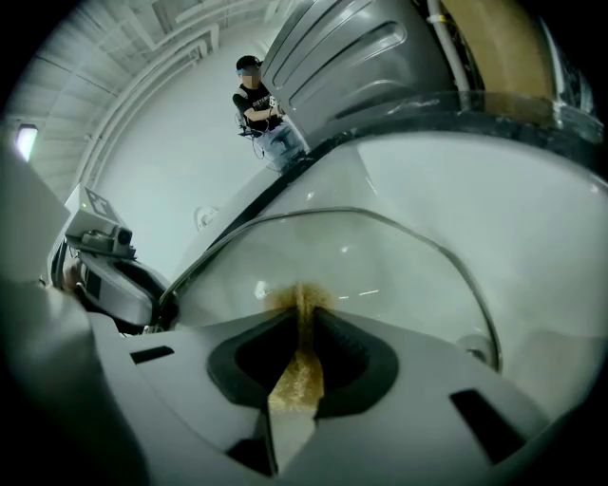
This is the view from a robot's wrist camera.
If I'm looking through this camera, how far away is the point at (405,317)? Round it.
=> 12 centimetres
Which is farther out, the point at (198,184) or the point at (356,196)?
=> The point at (198,184)
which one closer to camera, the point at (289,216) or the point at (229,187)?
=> The point at (289,216)
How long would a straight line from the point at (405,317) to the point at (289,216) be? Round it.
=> 17 centimetres
